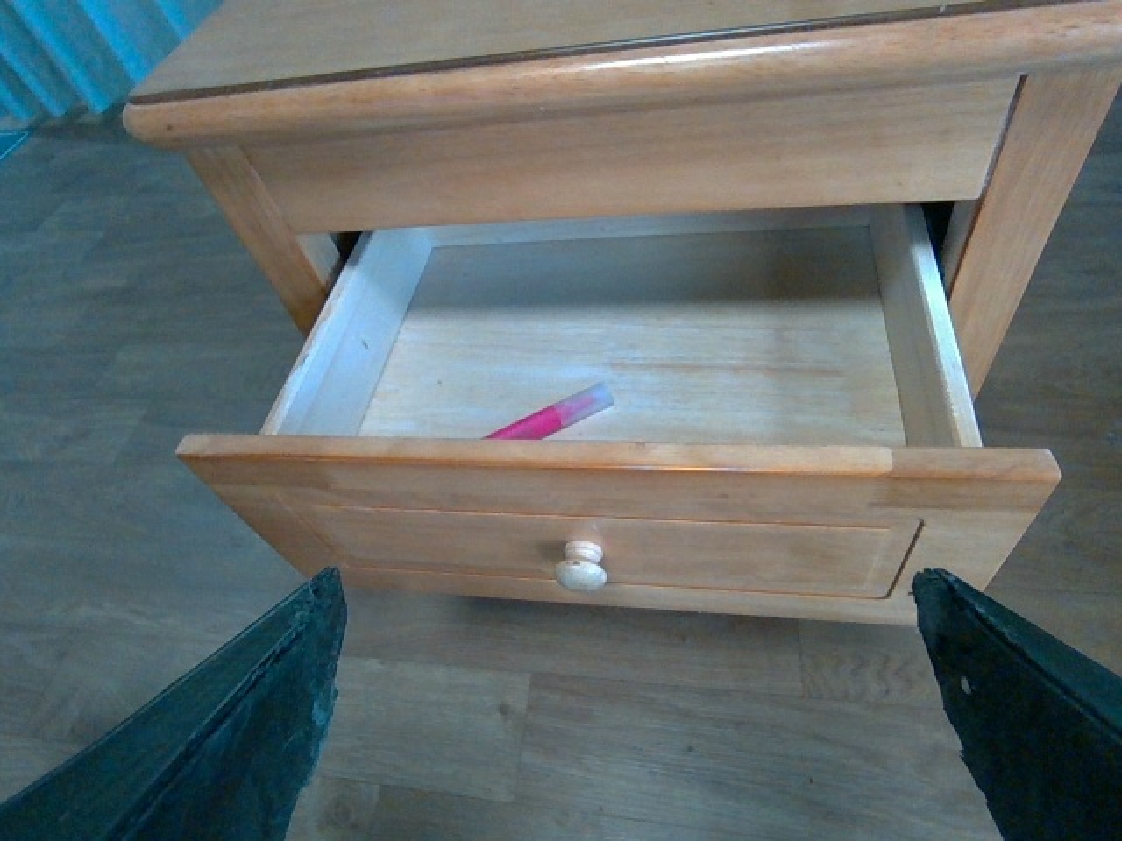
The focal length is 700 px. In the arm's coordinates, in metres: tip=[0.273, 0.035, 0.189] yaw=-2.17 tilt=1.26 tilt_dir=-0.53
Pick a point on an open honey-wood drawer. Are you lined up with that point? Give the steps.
Open honey-wood drawer: pixel (614, 459)
Going straight down, the gripper lands: below the picture
Error right in the picture ~ -0.012 m
Error up in the picture ~ 0.122 m
Picture right, in the arm's axes = (cos(yaw), sin(yaw)) = (cos(-2.17), sin(-2.17)) = (-0.564, -0.826)
Picture up, in the arm's axes = (-sin(yaw), cos(yaw)) = (0.826, -0.564)
Move = error right * picture right + error up * picture up = -0.012 * (-0.564, -0.826) + 0.122 * (0.826, -0.564) = (0.108, -0.059) m
Goal = tip + move = (0.273, 0.035) + (0.108, -0.059) = (0.381, -0.024) m
Distance to move = sqrt(0.108**2 + (-0.059)**2) = 0.123 m
Lined up (within 0.02 m)? 0.123 >= 0.02, so no
